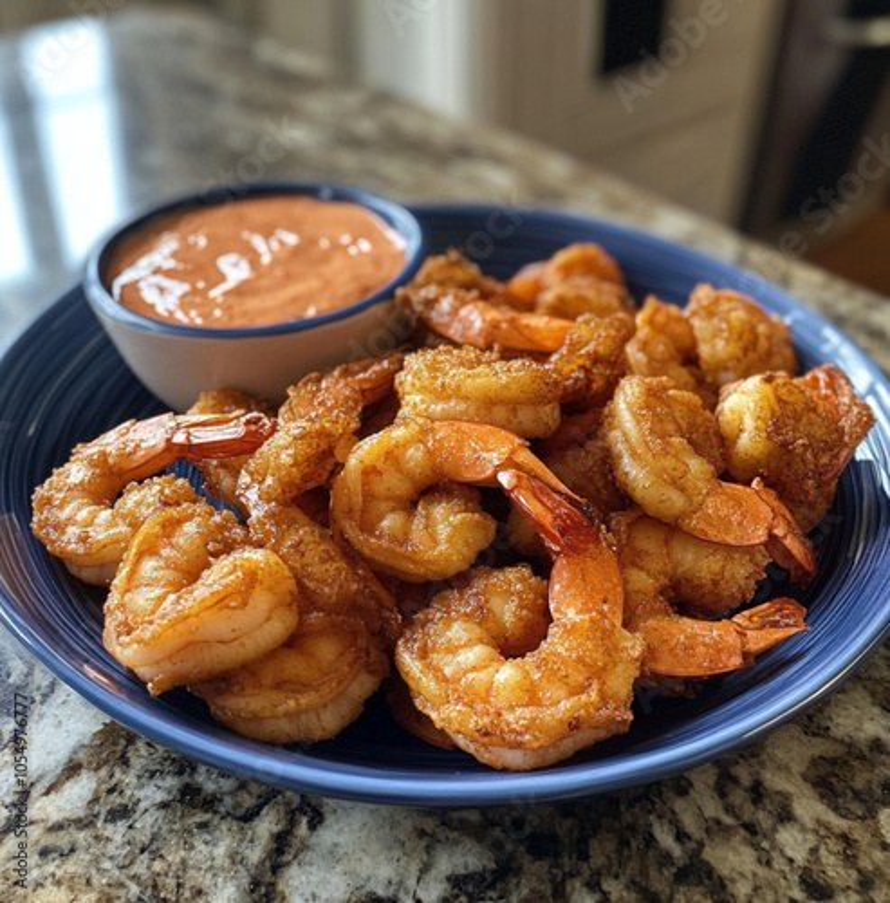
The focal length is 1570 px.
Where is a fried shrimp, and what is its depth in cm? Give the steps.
Position in the image: (526, 654)
Edge pixels: (479, 759), (584, 517)
Size in the image = sqrt((584 - 479)^2 + (759 - 517)^2) = 264 px
True size ≈ 5.9 cm
Depth = focal length * true size / size in the image = 1570 * 5.9 / 264 = 35.1 cm
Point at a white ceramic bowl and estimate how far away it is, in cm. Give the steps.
Position in the image: (257, 345)
Edge pixels: (112, 342), (416, 269)
Size in the image = sqrt((416 - 112)^2 + (342 - 269)^2) = 313 px
True size ≈ 8.9 cm
Depth = focal length * true size / size in the image = 1570 * 8.9 / 313 = 44.6 cm
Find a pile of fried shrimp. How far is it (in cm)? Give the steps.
Position in the image: (473, 519)
Edge pixels: (69, 569), (871, 425)
Size in the image = sqrt((871 - 69)^2 + (569 - 425)^2) = 815 px
True size ≈ 19.8 cm
Depth = focal length * true size / size in the image = 1570 * 19.8 / 815 = 38.1 cm
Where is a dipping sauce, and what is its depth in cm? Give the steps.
Position in the image: (253, 260)
Edge pixels: (105, 279), (401, 246)
Size in the image = sqrt((401 - 105)^2 + (279 - 246)^2) = 298 px
True size ≈ 9.0 cm
Depth = focal length * true size / size in the image = 1570 * 9.0 / 298 = 47.4 cm
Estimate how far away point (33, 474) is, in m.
0.440
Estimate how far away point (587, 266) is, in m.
0.499
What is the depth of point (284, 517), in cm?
37.7
